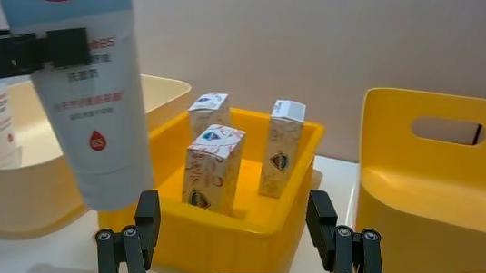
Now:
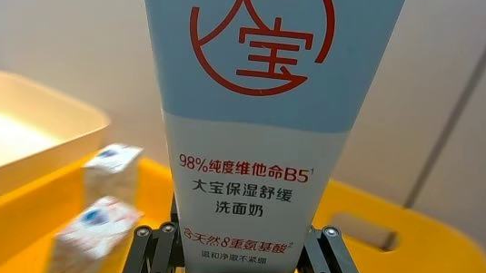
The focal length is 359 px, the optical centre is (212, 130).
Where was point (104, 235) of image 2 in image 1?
[222, 145]
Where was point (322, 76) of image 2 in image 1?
moved
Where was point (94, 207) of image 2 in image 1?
[208, 130]
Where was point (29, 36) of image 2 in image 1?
hidden
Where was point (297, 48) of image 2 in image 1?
moved
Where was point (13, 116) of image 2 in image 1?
hidden
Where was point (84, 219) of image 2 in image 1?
[204, 137]
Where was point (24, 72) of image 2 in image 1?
hidden
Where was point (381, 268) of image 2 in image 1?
[474, 162]
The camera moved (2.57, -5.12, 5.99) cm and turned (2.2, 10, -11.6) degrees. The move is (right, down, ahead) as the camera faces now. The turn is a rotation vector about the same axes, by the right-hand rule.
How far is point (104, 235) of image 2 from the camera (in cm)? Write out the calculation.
In image 1: (222, 145)
Lens distortion: small
Without the rotation = (222, 145) rotated by (-2.2, -10, 11.6) degrees = (155, 154)
Shift in y = 154 - 235 = -81 px
Pixels from centre = 154 - 130 = 24 px
Depth = (focal length × move down - pixels from centre × move ahead) / shift = (359 × (-5.12) - 24 × 5.99) / (-81) = (-1838.08 - 143.76) / (-81) = -1981.84 / (-81) = 24.5 cm
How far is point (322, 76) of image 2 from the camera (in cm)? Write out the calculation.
In image 1: it moved, so can't triangulate
Depth by eye ≈ 8.0 cm
